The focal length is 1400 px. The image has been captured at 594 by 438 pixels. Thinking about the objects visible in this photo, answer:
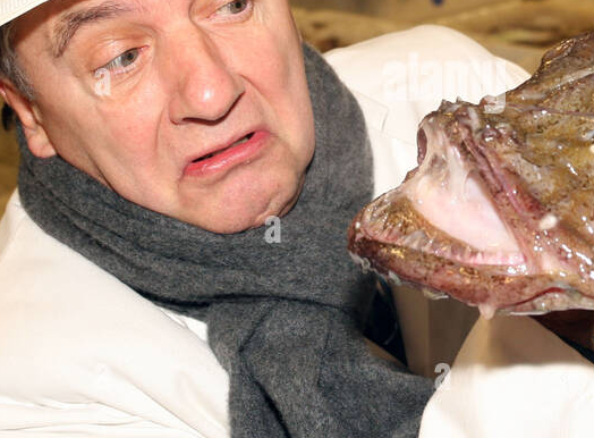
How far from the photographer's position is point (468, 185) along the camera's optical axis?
121 cm

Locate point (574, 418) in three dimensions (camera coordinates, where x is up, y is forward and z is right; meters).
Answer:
(-0.22, 1.55, 0.31)

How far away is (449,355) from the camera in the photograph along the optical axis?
88.0 inches

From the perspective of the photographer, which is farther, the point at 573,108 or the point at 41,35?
the point at 41,35

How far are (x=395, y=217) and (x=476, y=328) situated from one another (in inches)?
19.3

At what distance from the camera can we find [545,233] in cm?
118

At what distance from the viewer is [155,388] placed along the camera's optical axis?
1.87 meters

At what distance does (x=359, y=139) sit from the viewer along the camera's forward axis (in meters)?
2.18

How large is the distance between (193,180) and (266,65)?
0.18 metres

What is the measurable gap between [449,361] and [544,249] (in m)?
1.07

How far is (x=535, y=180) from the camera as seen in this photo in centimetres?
120

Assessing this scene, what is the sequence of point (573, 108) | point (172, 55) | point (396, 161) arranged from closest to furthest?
point (573, 108), point (172, 55), point (396, 161)

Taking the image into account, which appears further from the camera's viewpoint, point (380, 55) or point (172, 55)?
point (380, 55)

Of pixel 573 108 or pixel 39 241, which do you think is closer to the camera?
pixel 573 108

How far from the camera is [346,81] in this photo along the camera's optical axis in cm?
257

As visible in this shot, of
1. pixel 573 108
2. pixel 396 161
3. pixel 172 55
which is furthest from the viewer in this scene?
pixel 396 161

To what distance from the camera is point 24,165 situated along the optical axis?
6.89 feet

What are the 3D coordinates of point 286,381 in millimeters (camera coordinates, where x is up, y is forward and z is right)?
(-213, 1864, -13)

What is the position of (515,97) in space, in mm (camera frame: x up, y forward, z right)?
(114, 1303, 205)

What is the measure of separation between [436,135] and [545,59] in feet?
0.80

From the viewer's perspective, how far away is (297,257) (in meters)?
2.01

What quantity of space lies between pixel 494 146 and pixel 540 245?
0.32 feet

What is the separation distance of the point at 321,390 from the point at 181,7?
0.54 meters
